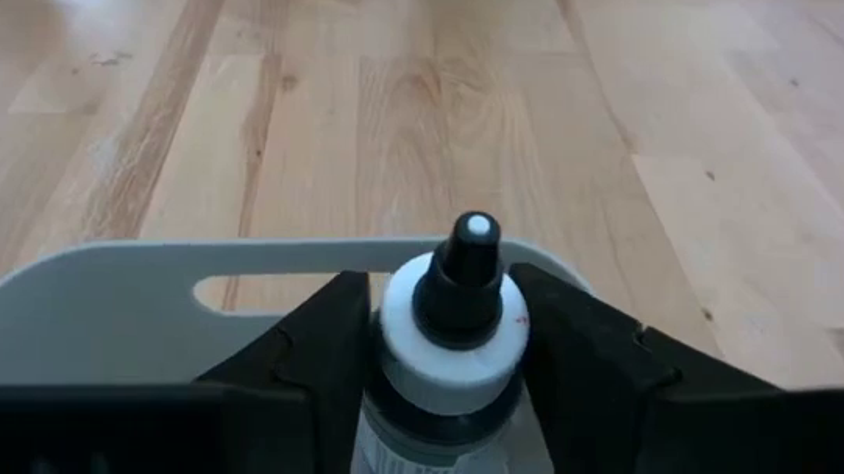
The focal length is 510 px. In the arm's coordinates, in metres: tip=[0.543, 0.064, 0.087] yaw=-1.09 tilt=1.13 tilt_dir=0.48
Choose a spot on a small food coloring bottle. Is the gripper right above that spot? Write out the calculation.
Small food coloring bottle: pixel (456, 321)
Where the gripper would land: (422, 426)
Error right in the picture ≈ 0.000 m
Error up in the picture ≈ -0.019 m (measured parallel to the ground, though from here the point appears above the landing spot)
Picture right, in the arm's axes = (cos(yaw), sin(yaw)) = (cos(-1.09), sin(-1.09)) = (0.462, -0.887)
Picture up, in the arm's axes = (-sin(yaw), cos(yaw)) = (0.887, 0.462)
Move = error right * picture right + error up * picture up = 0.000 * (0.462, -0.887) + (-0.019) * (0.887, 0.462) = (-0.017, -0.009) m
Goal = tip + move = (0.543, 0.064) + (-0.017, -0.009) = (0.526, 0.055) m
Distance to move = sqrt((-0.017)^2 + (-0.009)^2) = 0.019 m
Lined up (within 0.02 m)? 0.019 < 0.02, so yes
